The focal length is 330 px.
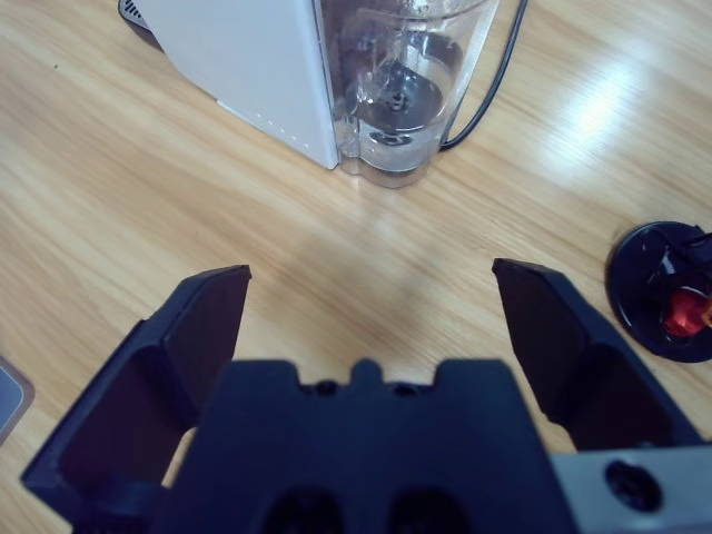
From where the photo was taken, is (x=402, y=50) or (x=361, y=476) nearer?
(x=361, y=476)

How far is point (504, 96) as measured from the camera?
0.975 feet

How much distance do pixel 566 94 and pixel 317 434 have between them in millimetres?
369

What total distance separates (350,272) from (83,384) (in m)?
0.22

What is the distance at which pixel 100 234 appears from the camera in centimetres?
27.0

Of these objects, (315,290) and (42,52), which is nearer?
(315,290)

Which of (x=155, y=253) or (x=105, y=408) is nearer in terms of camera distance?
(x=105, y=408)

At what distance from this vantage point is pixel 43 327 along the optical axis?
0.832 feet

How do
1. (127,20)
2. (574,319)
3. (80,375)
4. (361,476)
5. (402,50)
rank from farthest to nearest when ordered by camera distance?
1. (127,20)
2. (80,375)
3. (402,50)
4. (574,319)
5. (361,476)

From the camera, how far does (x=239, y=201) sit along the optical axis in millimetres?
276

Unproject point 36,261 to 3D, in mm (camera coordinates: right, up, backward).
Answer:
(-271, 17, -265)

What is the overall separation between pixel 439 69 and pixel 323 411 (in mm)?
176

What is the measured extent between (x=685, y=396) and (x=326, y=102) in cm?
33.2

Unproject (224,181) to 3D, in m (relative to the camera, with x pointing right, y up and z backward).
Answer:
(-0.120, 0.086, -0.280)

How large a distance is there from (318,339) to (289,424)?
20.5 cm

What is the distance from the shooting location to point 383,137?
217 mm

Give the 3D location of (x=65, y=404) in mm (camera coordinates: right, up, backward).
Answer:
(-223, -90, -240)

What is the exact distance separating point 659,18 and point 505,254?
31.7cm

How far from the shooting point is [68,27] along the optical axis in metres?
0.32

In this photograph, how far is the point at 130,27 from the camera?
305mm

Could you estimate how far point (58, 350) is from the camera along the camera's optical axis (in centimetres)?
25.0

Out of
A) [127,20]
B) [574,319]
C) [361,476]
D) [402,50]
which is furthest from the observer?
[127,20]

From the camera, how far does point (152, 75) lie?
30.4cm
